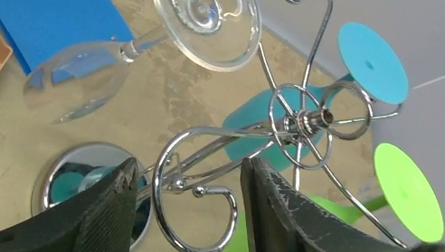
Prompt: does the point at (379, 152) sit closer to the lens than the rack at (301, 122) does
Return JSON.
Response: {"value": false}

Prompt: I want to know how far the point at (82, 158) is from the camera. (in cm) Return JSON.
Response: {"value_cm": 46.1}

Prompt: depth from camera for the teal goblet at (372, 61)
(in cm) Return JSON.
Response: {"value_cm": 30.8}

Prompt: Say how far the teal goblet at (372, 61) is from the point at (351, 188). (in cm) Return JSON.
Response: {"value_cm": 59.3}

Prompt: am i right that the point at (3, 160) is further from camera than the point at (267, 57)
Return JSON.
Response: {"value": false}

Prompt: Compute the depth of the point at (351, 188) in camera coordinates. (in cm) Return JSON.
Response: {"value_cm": 84.9}

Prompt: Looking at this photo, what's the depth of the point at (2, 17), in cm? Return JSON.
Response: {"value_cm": 45.4}

